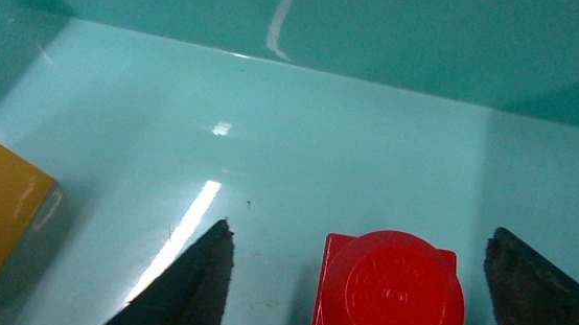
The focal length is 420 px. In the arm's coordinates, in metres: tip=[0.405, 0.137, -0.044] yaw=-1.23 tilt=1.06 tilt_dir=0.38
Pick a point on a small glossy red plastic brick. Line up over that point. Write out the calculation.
Small glossy red plastic brick: at (387, 309)
Going straight down, the gripper lands at: (355, 237)
Offset right in the image ≈ 0.006 m
Offset up in the image ≈ -0.019 m
Image right, in the arm's axes = (cos(yaw), sin(yaw)) = (cos(-1.23), sin(-1.23)) = (0.334, -0.942)
Image up, in the arm's axes = (-sin(yaw), cos(yaw)) = (0.942, 0.334)
Move = offset right × image right + offset up × image up = 0.006 × (0.334, -0.942) + (-0.019) × (0.942, 0.334) = (-0.016, -0.012) m
New position = tip + move = (0.405, 0.137) + (-0.016, -0.012) = (0.389, 0.125) m
Distance to move = √((-0.016)² + (-0.012)²) = 0.02000 m
Lined up already (within 0.02 m)? 0.02000 ≥ 0.02, so no
